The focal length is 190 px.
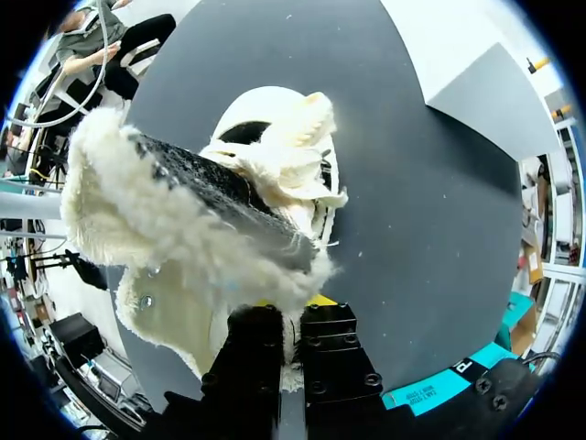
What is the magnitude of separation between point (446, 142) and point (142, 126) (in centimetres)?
35.9

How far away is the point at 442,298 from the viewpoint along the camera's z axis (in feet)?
0.527

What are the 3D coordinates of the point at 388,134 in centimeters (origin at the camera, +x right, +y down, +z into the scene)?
(9.3, -8.2, 16.2)

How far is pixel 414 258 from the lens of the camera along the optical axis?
160mm

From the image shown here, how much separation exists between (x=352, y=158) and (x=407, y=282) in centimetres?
13.2

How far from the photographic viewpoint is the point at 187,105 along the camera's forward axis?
6.22 inches

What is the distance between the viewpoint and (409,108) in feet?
0.536

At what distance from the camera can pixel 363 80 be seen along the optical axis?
0.162 m

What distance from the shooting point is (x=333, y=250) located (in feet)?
0.521

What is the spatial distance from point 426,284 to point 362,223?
10.4 cm

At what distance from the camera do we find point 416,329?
15.9 cm

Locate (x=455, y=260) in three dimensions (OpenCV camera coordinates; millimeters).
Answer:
(186, 50, 162)

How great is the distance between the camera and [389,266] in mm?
160

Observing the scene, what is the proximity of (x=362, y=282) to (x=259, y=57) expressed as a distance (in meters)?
0.258

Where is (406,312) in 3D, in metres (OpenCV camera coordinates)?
(0.117, 0.098, 0.159)

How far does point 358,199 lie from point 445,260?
128mm

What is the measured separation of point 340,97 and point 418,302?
0.225 meters

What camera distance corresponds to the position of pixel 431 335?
15.9 centimetres
